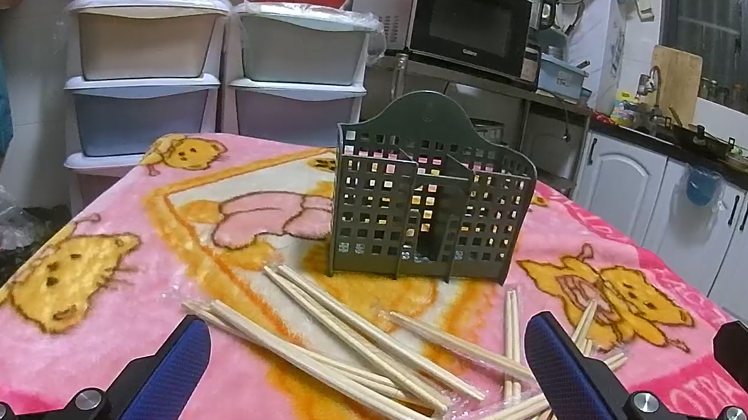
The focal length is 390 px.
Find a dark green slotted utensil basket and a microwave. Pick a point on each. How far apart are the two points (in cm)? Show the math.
Dark green slotted utensil basket: pixel (429, 199), depth: about 33.9 cm
Microwave: pixel (449, 16), depth: about 90.8 cm
Offset across the image: about 55.2 cm
Depth offset = 90.8 - 33.9 = 56.9 cm
Straight-line distance = sqrt(offset across the image^2 + depth offset^2) = sqrt(55.2^2 + 56.9^2) = 79.3 cm
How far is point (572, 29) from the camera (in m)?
1.710
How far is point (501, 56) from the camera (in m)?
1.000
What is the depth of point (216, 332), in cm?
23.8
